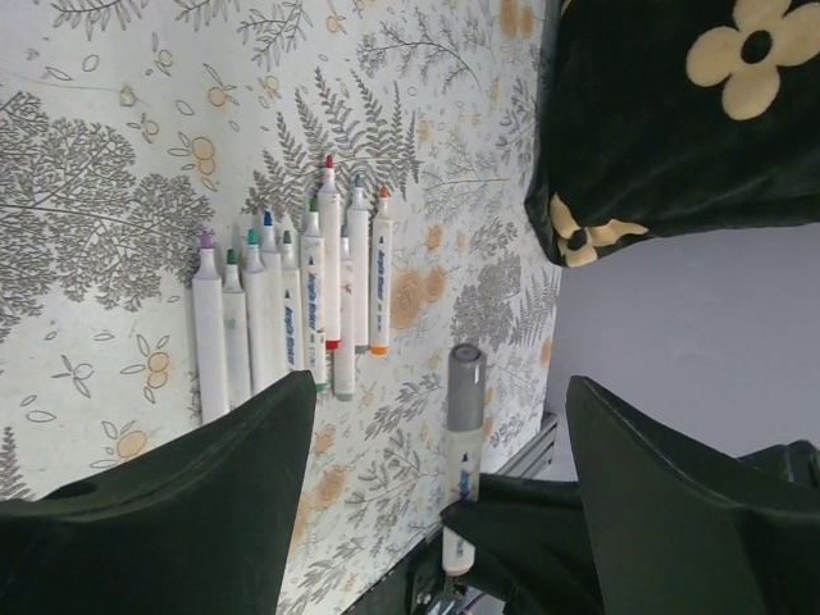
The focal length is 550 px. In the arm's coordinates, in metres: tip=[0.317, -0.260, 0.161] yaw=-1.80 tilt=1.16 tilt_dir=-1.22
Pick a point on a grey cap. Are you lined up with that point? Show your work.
Grey cap: at (465, 358)
Where the gripper would land, going straight down: (106, 299)
Offset right in the picture ≈ 0.024 m
Offset up in the picture ≈ -0.004 m
Picture right, in the arm's axes = (cos(yaw), sin(yaw)) = (cos(-1.80), sin(-1.80)) = (-0.227, -0.974)
Picture up, in the arm's axes = (-sin(yaw), cos(yaw)) = (0.974, -0.227)
Move = offset right × picture right + offset up × picture up = 0.024 × (-0.227, -0.974) + (-0.004) × (0.974, -0.227) = (-0.009, -0.022) m
Goal = tip + move = (0.317, -0.260) + (-0.009, -0.022) = (0.308, -0.282) m
Length of the move = √((-0.009)² + (-0.022)²) = 0.024 m
Lined up (within 0.02 m)? 0.024 ≥ 0.02, so no
